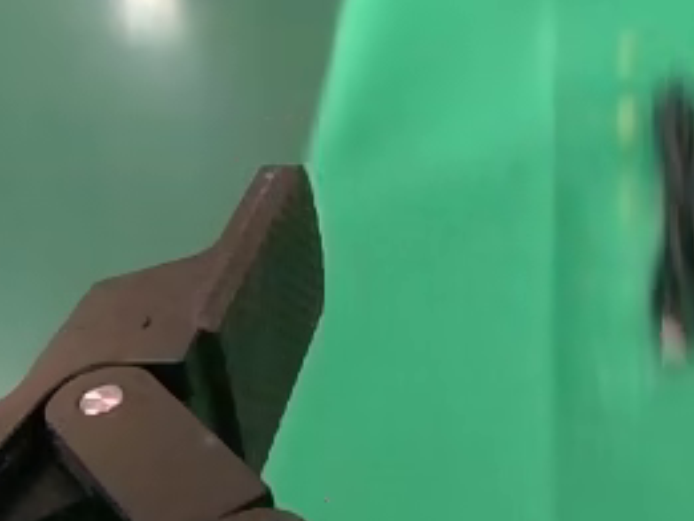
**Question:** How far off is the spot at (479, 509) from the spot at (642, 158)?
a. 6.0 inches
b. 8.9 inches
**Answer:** b.

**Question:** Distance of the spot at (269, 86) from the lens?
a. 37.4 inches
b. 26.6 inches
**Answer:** b.

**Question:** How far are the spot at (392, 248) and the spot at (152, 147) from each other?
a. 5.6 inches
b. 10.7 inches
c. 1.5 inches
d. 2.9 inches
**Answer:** a.

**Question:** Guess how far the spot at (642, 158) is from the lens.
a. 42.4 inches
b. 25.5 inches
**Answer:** b.

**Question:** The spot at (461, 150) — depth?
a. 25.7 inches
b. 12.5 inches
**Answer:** a.

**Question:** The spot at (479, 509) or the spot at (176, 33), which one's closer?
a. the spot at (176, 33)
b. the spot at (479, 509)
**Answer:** b.

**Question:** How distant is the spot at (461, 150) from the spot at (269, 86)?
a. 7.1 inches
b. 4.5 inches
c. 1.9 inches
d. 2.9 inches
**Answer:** b.

